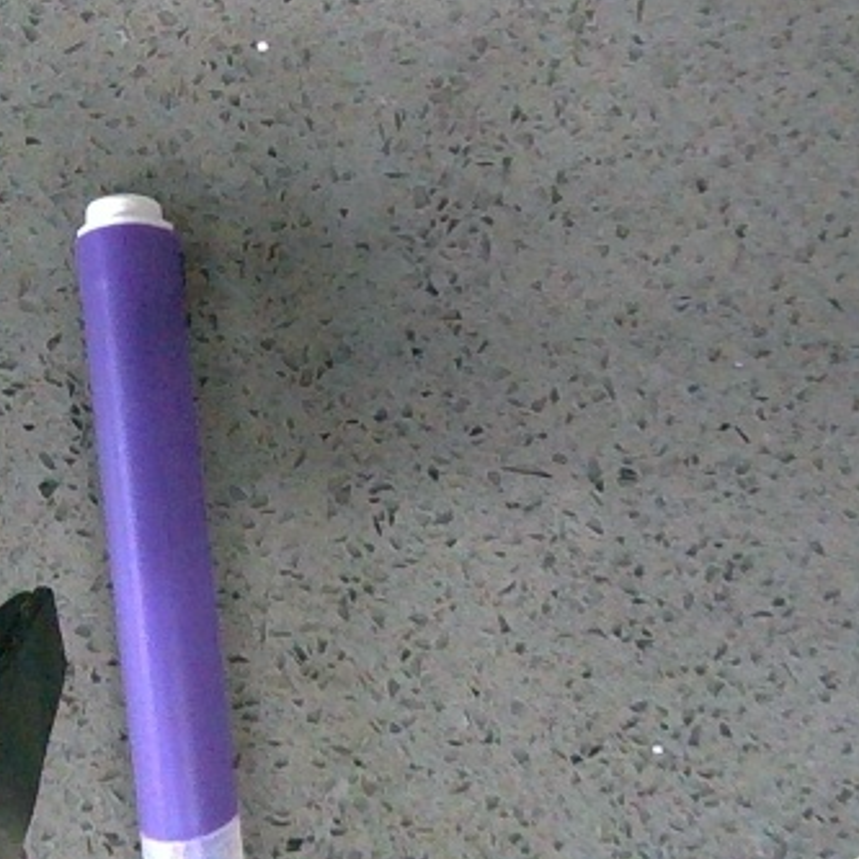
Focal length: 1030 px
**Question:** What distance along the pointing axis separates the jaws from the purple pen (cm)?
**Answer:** 4 centimetres

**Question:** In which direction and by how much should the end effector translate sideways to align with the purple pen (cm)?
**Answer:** 4 centimetres to the left

